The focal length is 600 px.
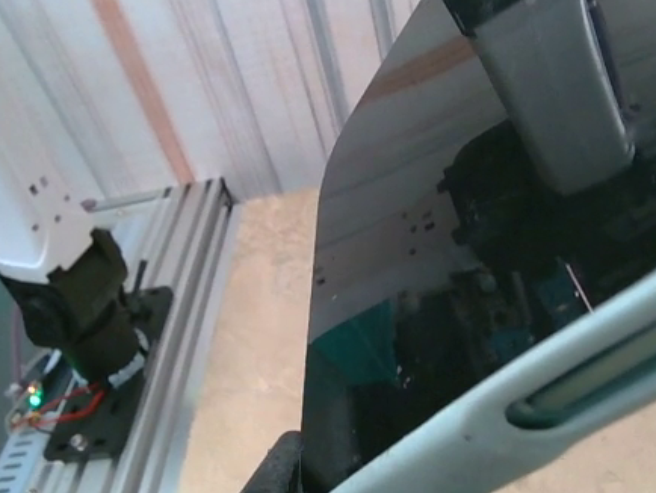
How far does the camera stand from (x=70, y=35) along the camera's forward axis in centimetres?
69.7

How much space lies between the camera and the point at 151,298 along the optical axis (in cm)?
62.2

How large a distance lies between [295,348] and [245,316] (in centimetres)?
7.5

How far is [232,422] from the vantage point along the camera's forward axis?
48.1 centimetres

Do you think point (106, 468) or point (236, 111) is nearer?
point (106, 468)

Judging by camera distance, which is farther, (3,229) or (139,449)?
(139,449)

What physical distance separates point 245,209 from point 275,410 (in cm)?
31.4

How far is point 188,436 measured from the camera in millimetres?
482

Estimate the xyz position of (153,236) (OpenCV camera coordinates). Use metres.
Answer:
(-0.212, -0.011, 0.730)

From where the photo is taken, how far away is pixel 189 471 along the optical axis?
1.493 feet

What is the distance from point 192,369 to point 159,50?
384 mm

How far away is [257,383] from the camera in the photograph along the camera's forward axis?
1.667 ft

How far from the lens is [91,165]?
804mm

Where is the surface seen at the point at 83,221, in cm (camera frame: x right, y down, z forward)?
(-19.5, -2.0, 48.1)

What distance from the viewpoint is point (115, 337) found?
0.523 m

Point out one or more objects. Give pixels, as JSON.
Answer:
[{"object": "phone", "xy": [470, 297]}]

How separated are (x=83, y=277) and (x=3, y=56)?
0.386 meters

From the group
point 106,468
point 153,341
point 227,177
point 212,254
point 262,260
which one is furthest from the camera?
point 227,177
